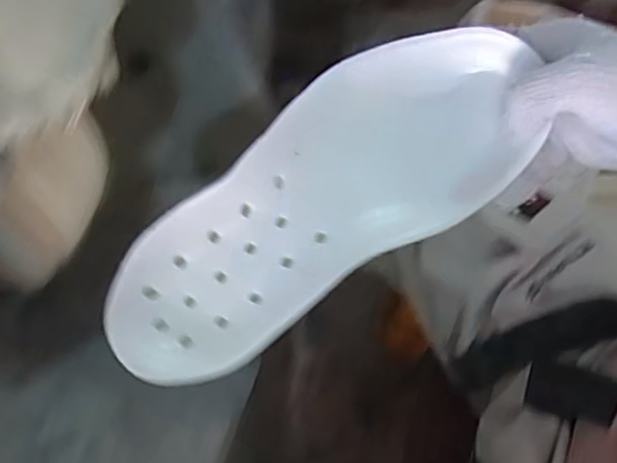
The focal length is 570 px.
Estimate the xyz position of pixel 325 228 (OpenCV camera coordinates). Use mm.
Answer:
(11, -2, 351)

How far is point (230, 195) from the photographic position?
34.8 centimetres

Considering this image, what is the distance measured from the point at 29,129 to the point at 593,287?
0.409 m

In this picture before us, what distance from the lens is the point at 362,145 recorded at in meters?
0.359

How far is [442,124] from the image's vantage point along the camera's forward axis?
14.22 inches

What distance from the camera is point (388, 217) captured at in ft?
1.150

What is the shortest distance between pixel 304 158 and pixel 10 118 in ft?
0.614

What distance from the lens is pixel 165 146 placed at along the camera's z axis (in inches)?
28.20

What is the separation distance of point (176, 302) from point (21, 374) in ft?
1.208

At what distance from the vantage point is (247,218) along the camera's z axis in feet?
1.147

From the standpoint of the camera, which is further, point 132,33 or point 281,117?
point 132,33

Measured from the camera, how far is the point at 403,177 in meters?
0.358

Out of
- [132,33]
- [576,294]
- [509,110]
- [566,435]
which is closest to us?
[509,110]

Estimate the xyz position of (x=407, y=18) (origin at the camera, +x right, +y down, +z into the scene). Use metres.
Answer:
(0.277, -0.598, 1.605)

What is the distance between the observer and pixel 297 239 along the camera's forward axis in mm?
350

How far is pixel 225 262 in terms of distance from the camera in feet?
1.152

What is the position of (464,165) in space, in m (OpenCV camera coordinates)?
(0.097, -0.041, 0.355)

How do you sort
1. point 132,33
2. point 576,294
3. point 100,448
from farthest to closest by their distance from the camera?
1. point 100,448
2. point 132,33
3. point 576,294

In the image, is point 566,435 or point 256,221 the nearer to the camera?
point 256,221

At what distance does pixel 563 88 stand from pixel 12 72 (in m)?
0.266

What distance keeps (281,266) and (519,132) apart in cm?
16.2

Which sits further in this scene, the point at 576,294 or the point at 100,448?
the point at 100,448

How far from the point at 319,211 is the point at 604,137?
0.170 meters
